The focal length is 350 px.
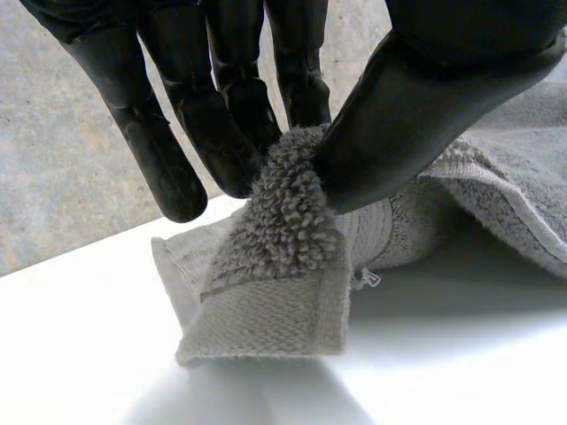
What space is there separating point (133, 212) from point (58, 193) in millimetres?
107

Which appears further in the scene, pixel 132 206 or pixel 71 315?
pixel 132 206

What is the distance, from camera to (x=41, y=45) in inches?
18.58

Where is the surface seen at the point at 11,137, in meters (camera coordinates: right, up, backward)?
(-0.379, 0.108, -0.479)

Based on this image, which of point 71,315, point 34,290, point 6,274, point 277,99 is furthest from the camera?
point 277,99

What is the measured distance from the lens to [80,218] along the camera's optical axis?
53.2cm

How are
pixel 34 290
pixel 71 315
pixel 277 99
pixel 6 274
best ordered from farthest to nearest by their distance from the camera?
pixel 277 99, pixel 6 274, pixel 34 290, pixel 71 315

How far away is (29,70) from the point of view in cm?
47.2

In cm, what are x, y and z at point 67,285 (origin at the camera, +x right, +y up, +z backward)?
(-25.9, -8.4, -41.2)

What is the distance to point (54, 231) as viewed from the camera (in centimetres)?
52.1

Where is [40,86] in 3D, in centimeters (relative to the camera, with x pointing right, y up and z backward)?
(-34.0, 18.0, -48.0)

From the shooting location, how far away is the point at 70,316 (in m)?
0.341

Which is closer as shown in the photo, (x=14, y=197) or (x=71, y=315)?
(x=71, y=315)

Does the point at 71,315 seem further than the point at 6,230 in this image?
No

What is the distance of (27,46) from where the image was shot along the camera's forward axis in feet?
1.529

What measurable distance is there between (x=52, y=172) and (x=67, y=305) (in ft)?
0.785

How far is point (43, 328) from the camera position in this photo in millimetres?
333

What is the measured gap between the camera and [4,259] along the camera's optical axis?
1.650ft

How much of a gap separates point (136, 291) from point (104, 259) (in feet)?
0.472

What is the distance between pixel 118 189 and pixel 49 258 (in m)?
0.144

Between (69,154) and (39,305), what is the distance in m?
0.233

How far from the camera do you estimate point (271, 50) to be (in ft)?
1.974

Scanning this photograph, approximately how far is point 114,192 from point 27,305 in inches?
8.26
